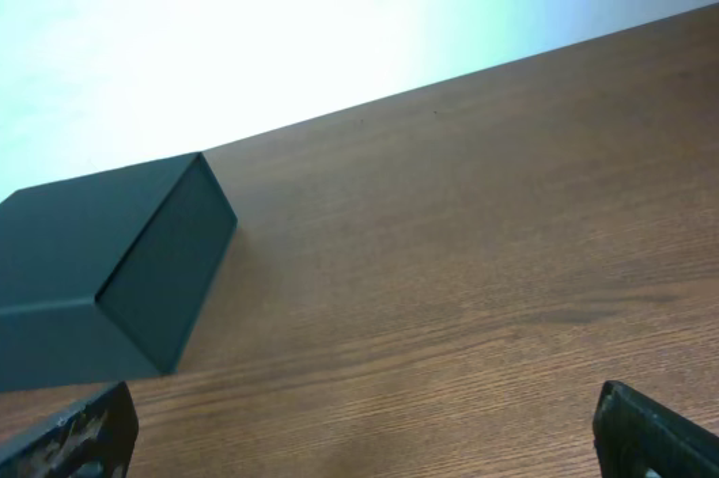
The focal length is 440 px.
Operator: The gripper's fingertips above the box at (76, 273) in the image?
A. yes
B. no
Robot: B
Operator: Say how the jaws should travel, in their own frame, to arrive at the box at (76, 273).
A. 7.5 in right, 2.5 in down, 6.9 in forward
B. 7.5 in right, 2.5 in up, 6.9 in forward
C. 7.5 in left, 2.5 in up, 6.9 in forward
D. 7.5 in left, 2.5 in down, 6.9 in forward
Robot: D
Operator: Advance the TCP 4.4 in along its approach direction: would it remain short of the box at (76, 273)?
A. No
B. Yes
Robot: B
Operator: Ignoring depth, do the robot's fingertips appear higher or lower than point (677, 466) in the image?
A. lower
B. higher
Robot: B
